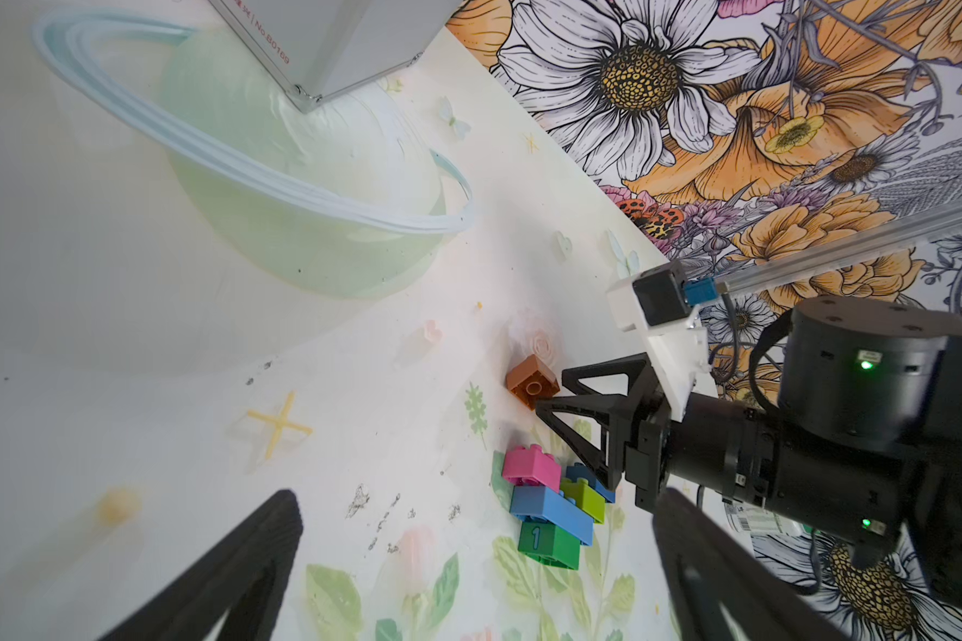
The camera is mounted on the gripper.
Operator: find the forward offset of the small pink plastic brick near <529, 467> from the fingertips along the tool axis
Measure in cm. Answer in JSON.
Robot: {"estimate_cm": 12.7}
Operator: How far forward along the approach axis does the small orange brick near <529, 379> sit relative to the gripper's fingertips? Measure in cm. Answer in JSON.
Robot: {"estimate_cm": 19.1}
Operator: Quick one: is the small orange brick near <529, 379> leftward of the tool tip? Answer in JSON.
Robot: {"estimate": false}
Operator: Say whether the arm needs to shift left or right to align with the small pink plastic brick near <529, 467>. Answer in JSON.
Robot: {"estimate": "right"}
